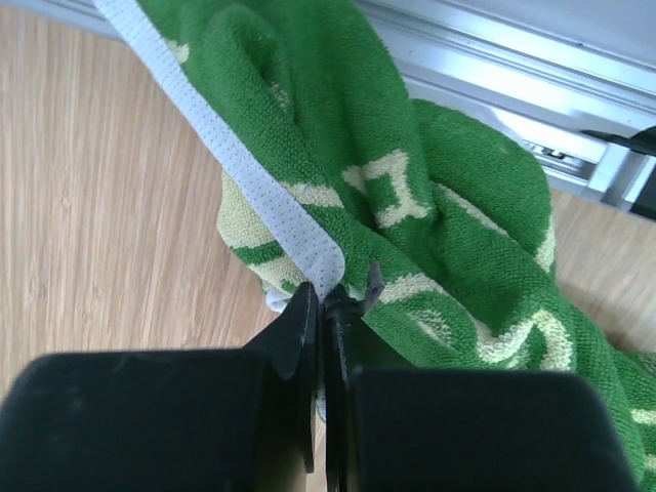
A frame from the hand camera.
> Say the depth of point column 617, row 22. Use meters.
roughly 0.183 m
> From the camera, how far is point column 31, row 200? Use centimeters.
roughly 21.2 cm
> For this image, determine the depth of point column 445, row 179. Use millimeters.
roughly 162 mm
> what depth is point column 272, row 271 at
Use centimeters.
roughly 16.0 cm
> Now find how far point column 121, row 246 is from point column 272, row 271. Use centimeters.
roughly 10.4 cm
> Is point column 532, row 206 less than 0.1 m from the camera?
no
